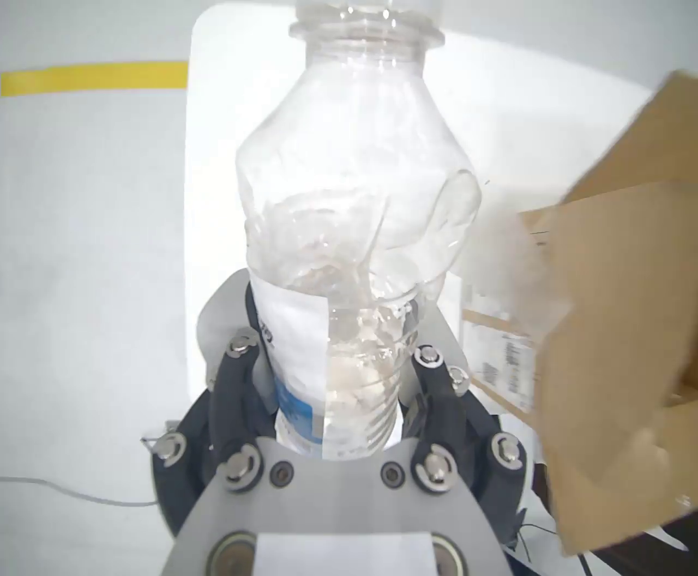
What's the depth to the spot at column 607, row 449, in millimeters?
Approx. 175 mm.
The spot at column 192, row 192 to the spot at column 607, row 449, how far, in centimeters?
Approx. 49.8 cm.
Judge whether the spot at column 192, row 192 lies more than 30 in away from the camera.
No.
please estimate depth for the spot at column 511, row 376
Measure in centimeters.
Approx. 30.3 cm.
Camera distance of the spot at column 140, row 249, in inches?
Approx. 35.7 in.
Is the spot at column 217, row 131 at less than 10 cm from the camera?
No.
